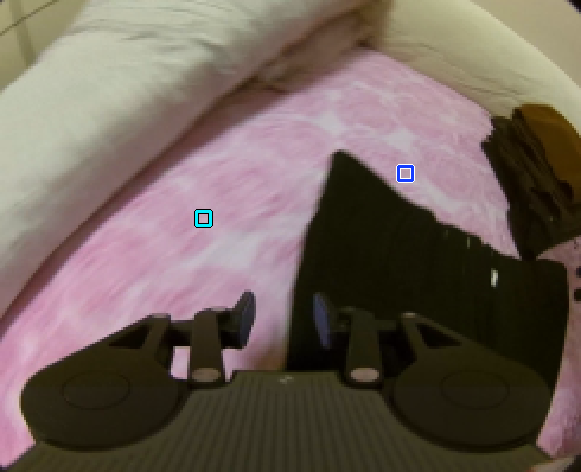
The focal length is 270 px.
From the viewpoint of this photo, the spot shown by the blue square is 14 inches away.
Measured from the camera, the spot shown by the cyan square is 12 inches away.
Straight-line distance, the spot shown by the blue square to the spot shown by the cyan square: 11 inches.
